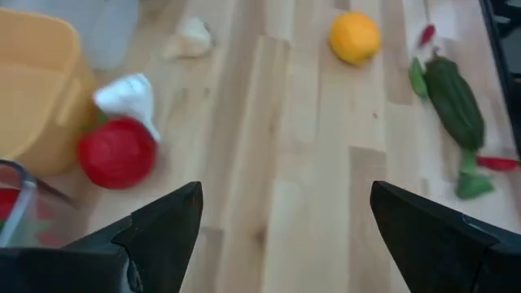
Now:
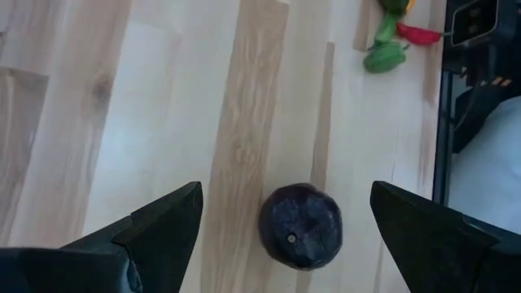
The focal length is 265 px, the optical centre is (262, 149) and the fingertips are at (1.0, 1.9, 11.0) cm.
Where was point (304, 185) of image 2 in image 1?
out of view
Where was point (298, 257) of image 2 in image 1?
out of view
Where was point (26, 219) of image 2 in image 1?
out of view
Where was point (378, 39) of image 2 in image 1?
[463, 171]
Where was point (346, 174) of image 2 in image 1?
out of view
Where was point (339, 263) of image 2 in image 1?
out of view
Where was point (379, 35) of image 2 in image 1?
[463, 168]
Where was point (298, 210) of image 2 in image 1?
out of view
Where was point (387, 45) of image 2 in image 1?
[475, 178]
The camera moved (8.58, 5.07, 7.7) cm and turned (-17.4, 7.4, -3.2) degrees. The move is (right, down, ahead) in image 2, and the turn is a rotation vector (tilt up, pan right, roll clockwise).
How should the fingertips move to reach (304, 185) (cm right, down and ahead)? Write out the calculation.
In image 1: out of view, so can't triangulate
Estimated depth ≈ 20.8 cm
Right of the camera = (x - centre x) · depth / focal length = (304 - 262) · 20.8 / 265 = 3.3 cm
Down from the camera = (y - centre y) · depth / focal length = (185 - 149) · 20.8 / 265 = 2.8 cm
Offset = (right, down, depth) - fingertips = (3.3, 2.8, 20.8) - (1.0, 1.9, 11.0) = (2.3, 0.9, 9.8) cm
Is that point where the fingertips would close? no
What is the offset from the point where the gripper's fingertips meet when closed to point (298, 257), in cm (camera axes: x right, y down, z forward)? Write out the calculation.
In image 1: out of view, so can't triangulate
Estimated depth ≈ 18.6 cm
Right of the camera = (x - centre x) · depth / focal length = (298 - 262) · 18.6 / 265 = 2.5 cm
Down from the camera = (y - centre y) · depth / focal length = (257 - 149) · 18.6 / 265 = 7.6 cm
Offset = (right, down, depth) - fingertips = (2.5, 7.6, 18.6) - (1.0, 1.9, 11.0) = (1.5, 5.7, 7.6) cm
Is that point where the fingertips would close? no
